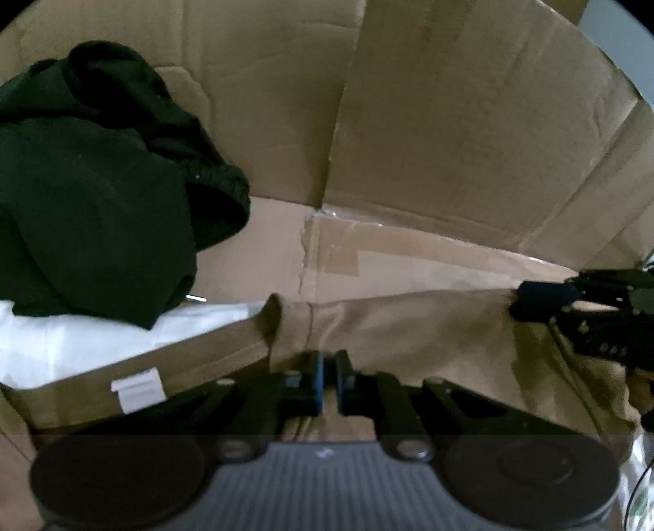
- pixel (544,273) z distance from camera: 264 mm
- pixel (313,66) z distance from camera: 153 mm
- pixel (274,312) z distance from camera: 146 mm
- pixel (293,70) z distance from camera: 156 mm
- pixel (274,132) z distance from camera: 197 mm
- pixel (261,144) z distance from camera: 206 mm
- pixel (111,217) depth value: 133 mm
- 3D dist pixel (544,273) to pixel (313,66): 298 mm
